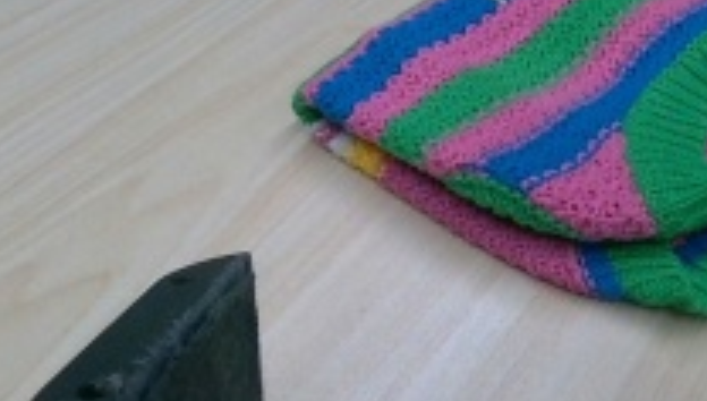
Query: Estimate, in the real 3D scene, the distance from point column 576, row 59 to point column 11, row 304. Roughly is fine. Tell me briefly.
Result: Roughly 0.17 m in a straight line.
Query: What's the range from the camera to point column 32, row 307? Roughly is fine. Tell me briefly.
Result: Looks like 0.21 m.
Query: How far does point column 453, row 280 lie from the point of view of this shot? Roughly is fine. Tell me briefly.
Result: Looks like 0.19 m.
Query: What's the camera depth reading for point column 205, row 195? Roughly is fine. Tell me briefly.
Result: 0.23 m, roughly.
Query: How far from point column 205, row 195 is point column 623, row 253? Roughly is fine. Answer in a sentence.
Result: It comes to 0.12 m.
Query: Find the real distance, not the image one, between point column 32, row 307 and point column 453, row 280. Roughly is fine. Tell me briefly.
Result: Close to 0.11 m.
Query: Tell me the distance from the viewpoint to point column 637, row 18. Roughly is fine. Tell me briefly.
Result: Roughly 0.22 m.
